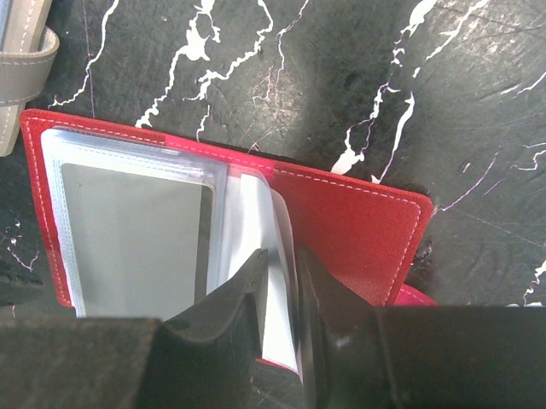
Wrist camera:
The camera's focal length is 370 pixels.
- Need depth of the surface at column 280, row 172 from the camera. [cm]
- 13.6 centimeters.
- Give the depth of the surface at column 523, row 227 relative to the camera. [cm]
- 12.7 centimeters.
- Camera-to-surface at column 543, row 90 range in cm?
- 10.6 centimeters.
- What depth does the camera see the surface at column 143, row 112 at in cm?
- 14.1 centimeters.
- Distance, the surface at column 84, row 208 to the surface at column 523, row 227 in cm?
- 16.2 centimeters.
- Check which of the surface at column 338, row 242 and the surface at column 63, row 370 is farther from the camera.
- The surface at column 338, row 242.
- I'm wondering how far the surface at column 143, row 112 is from the surface at column 543, row 90. [cm]
- 13.4 centimeters.
- Need depth of the surface at column 84, row 208 from the camera. [cm]
- 14.4 centimeters.
